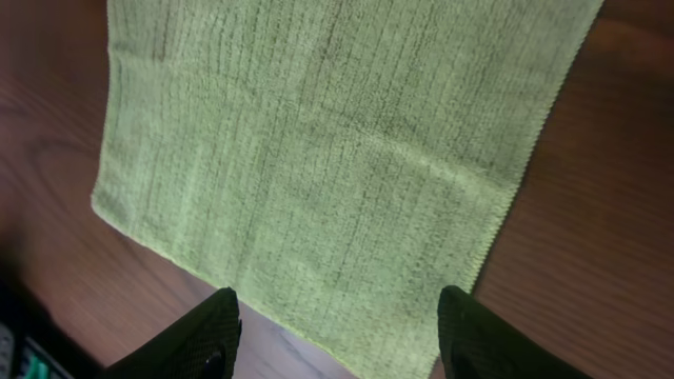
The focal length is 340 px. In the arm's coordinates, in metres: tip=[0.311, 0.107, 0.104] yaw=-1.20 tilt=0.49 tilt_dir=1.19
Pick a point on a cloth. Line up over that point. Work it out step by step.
Cloth: pixel (323, 124)
Going straight down, the gripper lands at: (404, 229)
Error right in the picture ≈ -0.051 m
Error up in the picture ≈ 0.062 m
Picture right, in the arm's axes = (cos(yaw), sin(yaw)) = (cos(-1.20), sin(-1.20)) = (0.362, -0.932)
Picture up, in the arm's axes = (-sin(yaw), cos(yaw)) = (0.932, 0.362)
Move = error right · picture right + error up · picture up = -0.051 · (0.362, -0.932) + 0.062 · (0.932, 0.362) = (0.039, 0.070) m
Target = tip + move = (0.311, 0.107) + (0.039, 0.070) = (0.350, 0.177) m
Distance to move = √(0.039² + 0.070²) = 0.080 m
Lined up already (within 0.02 m)? 0.080 ≥ 0.02, so no
